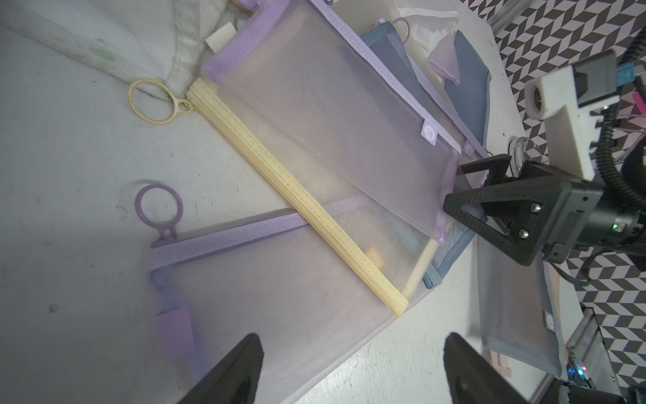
(1) Between pixel (408, 128) and pixel (577, 15), which is further from where the shot was taken?
Solution: Pixel (577, 15).
(2) I need to know: is pixel (365, 320) nearer the camera than pixel (278, 260) is? Return a boolean.
Solution: False
(3) Give me the depth of pixel (336, 218).
Solution: 19.6 cm.
(4) depth from camera for pixel (367, 381)
Solution: 18.6 cm.
(5) what's the real distance pixel (408, 128) to pixel (365, 320)
Solution: 17.3 cm.
(6) How far do you reckon pixel (367, 381) is from pixel (577, 15)?
Solution: 82.2 cm.
